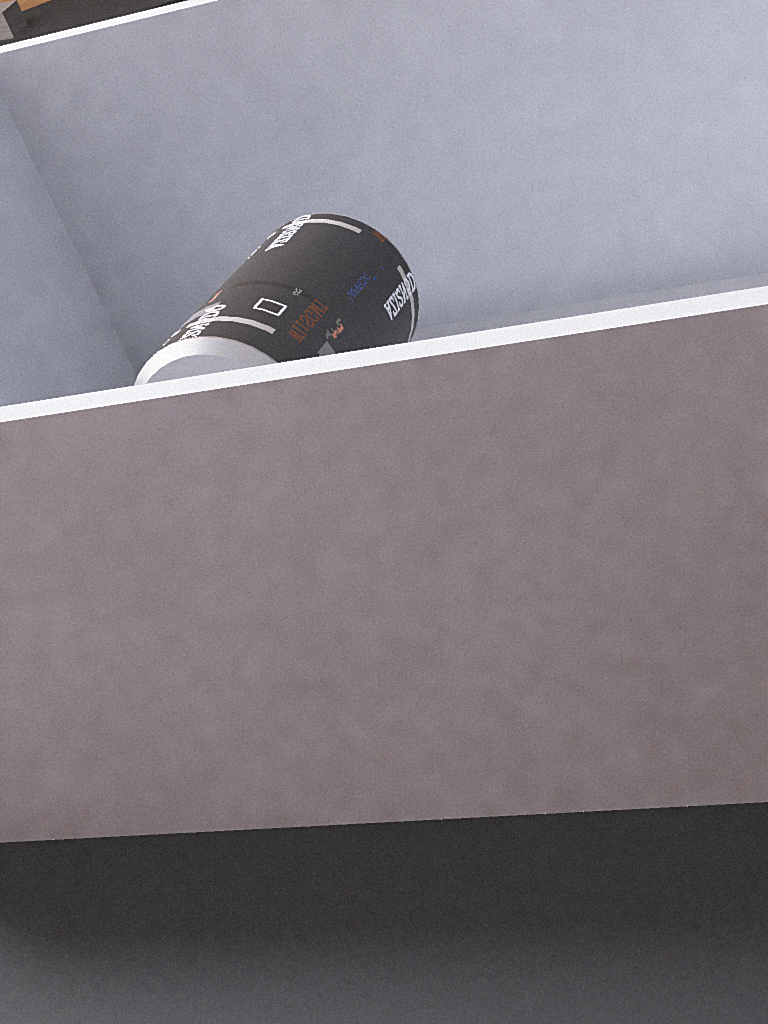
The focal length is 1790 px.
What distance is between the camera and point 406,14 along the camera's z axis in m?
0.711

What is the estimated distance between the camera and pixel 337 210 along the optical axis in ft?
2.545

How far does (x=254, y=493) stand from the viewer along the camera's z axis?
0.494 m

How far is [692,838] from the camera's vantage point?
526 millimetres

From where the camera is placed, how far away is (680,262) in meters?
0.755

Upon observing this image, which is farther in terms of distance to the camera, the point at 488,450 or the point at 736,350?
the point at 488,450

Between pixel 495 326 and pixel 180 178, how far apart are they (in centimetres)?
15.2

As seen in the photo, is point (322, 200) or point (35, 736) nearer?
point (35, 736)

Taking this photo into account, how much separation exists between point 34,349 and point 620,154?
26.3cm

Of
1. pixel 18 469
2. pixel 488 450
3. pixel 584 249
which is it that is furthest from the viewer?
pixel 584 249

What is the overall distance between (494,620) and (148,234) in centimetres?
36.5

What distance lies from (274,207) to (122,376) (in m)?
0.121

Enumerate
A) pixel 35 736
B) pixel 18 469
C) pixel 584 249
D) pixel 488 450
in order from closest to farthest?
1. pixel 488 450
2. pixel 18 469
3. pixel 35 736
4. pixel 584 249

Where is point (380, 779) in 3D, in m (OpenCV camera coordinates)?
(-0.001, 0.083, 0.559)

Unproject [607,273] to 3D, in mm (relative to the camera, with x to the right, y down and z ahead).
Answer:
(95, -102, 766)

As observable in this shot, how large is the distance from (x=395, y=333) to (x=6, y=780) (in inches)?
8.08

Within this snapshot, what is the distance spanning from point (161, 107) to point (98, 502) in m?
0.305

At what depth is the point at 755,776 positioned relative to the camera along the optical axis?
52.2cm

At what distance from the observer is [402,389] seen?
0.460 metres

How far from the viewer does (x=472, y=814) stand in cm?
56.0

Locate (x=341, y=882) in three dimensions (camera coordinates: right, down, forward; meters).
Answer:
(-0.013, 0.115, 0.558)

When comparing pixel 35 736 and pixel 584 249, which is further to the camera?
pixel 584 249

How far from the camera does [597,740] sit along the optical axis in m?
0.527
